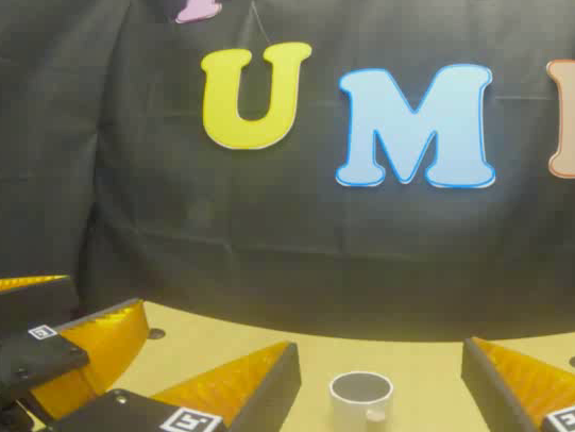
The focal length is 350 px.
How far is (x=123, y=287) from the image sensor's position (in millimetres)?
1090

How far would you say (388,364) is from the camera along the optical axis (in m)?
0.567

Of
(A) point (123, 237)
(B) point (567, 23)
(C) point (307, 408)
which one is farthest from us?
(A) point (123, 237)

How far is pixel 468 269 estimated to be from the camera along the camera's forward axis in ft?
2.340

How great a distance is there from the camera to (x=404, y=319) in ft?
2.560

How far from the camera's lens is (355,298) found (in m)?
0.821

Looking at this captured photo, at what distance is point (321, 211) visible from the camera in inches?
33.00

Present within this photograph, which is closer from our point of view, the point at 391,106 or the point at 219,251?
the point at 391,106

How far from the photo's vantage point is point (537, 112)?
616mm

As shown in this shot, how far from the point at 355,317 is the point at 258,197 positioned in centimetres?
42.7

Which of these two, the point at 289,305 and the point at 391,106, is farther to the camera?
the point at 289,305

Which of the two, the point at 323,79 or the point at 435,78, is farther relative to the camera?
the point at 323,79

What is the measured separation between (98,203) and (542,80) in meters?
1.457

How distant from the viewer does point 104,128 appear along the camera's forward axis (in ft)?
3.611

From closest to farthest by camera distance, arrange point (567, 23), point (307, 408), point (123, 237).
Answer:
point (307, 408)
point (567, 23)
point (123, 237)

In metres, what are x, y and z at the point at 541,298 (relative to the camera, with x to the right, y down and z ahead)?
(0.598, 0.253, 0.645)

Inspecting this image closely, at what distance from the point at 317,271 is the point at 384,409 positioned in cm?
51.7

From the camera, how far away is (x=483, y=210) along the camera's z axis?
68.9cm

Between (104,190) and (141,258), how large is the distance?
30.6 centimetres

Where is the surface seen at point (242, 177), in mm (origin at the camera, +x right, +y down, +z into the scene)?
(-122, -114, 910)

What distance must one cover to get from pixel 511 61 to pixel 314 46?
0.536m

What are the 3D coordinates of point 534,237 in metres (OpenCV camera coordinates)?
(0.565, 0.072, 0.645)

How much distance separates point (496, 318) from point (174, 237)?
3.009 feet
